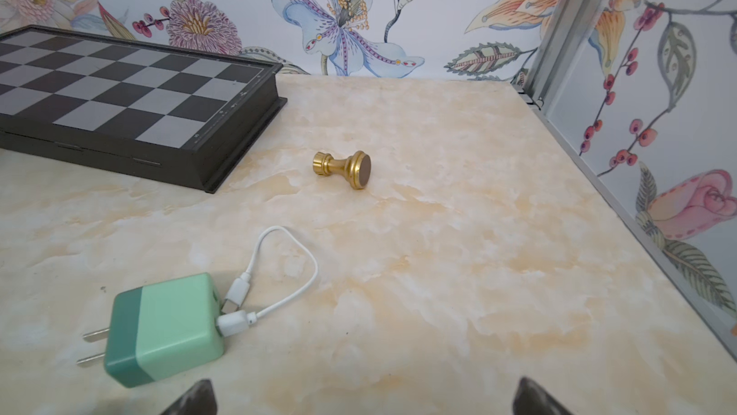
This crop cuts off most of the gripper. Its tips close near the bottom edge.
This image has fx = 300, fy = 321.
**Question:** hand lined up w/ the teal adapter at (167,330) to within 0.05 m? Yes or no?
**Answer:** No.

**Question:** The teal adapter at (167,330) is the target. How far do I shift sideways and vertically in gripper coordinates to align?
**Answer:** 0.097 m to the left, then 0.021 m down.

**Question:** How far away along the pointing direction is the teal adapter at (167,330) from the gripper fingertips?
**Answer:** 0.049 m.

